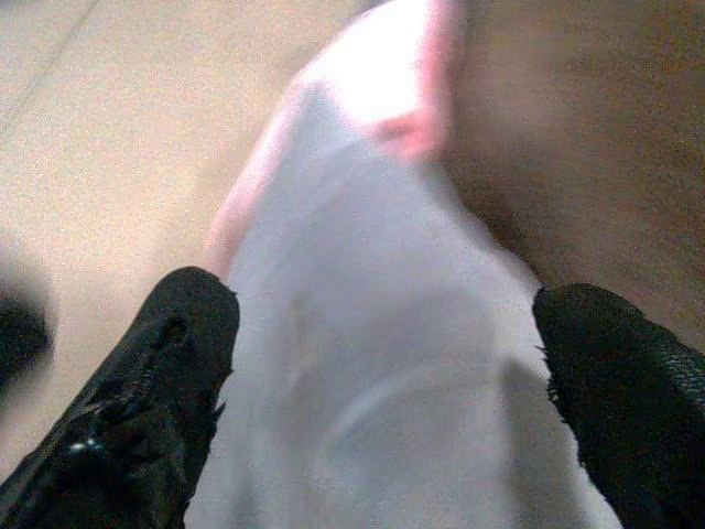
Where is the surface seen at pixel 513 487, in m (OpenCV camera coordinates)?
(0.036, 0.051, 0.100)

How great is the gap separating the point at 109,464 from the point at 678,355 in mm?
86

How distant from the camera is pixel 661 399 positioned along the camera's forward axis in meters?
0.067

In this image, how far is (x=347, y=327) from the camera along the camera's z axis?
0.434 ft

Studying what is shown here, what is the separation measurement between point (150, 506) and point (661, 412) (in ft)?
0.249

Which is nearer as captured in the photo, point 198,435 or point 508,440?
point 198,435

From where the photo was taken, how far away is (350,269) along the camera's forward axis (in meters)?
0.148

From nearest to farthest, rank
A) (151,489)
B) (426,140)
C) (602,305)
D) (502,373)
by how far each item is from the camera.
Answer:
(151,489) → (602,305) → (502,373) → (426,140)

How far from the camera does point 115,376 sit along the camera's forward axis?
0.207 ft

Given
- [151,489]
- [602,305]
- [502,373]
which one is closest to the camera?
[151,489]

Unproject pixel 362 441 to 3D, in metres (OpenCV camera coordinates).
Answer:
(0.002, 0.044, 0.107)

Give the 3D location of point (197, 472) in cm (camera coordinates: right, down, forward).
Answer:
(-2.6, 3.6, 7.5)

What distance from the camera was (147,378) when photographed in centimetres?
6.3

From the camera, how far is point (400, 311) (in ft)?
0.430

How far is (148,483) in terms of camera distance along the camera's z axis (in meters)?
0.062

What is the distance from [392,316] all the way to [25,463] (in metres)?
0.090

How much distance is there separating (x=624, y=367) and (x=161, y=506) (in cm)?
7.6

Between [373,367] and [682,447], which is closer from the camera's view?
[682,447]

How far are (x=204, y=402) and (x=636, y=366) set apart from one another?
0.238 feet

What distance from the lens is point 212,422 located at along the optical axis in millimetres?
81

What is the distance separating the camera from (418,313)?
5.13 inches

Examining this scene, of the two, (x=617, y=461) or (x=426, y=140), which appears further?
(x=426, y=140)

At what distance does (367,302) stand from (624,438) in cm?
7.7
